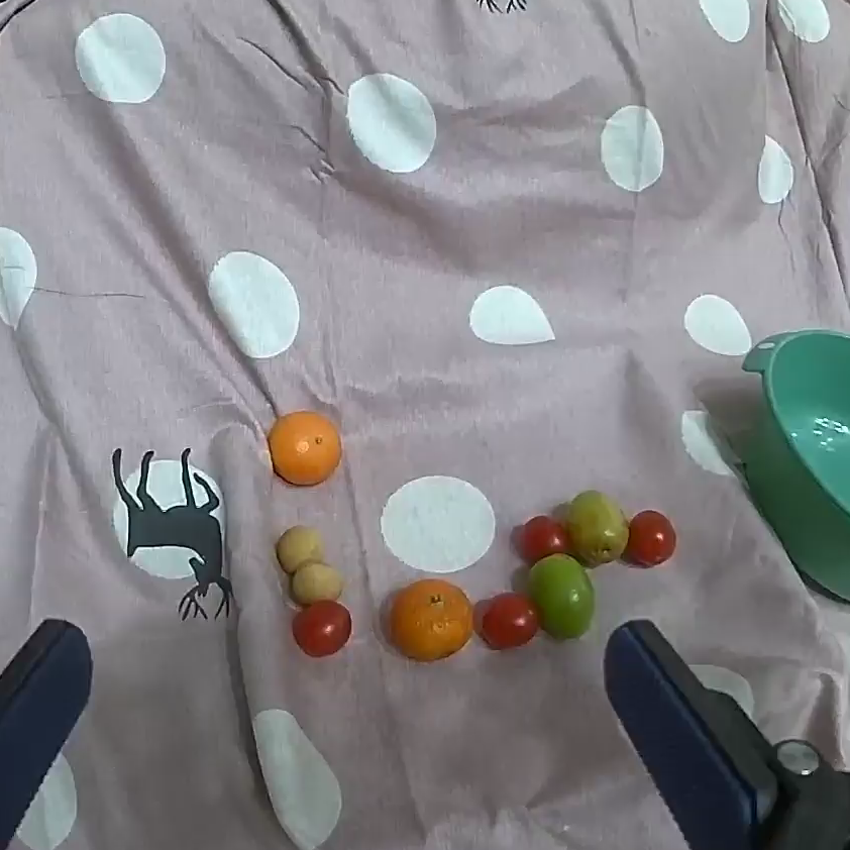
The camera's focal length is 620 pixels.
Input: Would the orange near (x=429, y=617) make it through a 2.6 cm-wide passage?
A: No B: Yes
Output: A
Input: Camera-wise, the spotted pink blanket near (x=462, y=166) or the red tomato near (x=513, y=617), which is closer?
A: the red tomato B: the spotted pink blanket
Output: A
Input: What distance separates the orange near (x=429, y=617) from the camera?
A: 86.5 cm B: 49.9 cm C: 16.6 cm D: 28.8 cm
Output: D
Input: Let me check the distance from the red tomato near (x=513, y=617) to the orange near (x=429, y=617).
A: 4.4 cm B: 9.1 cm C: 2.1 cm
Output: A
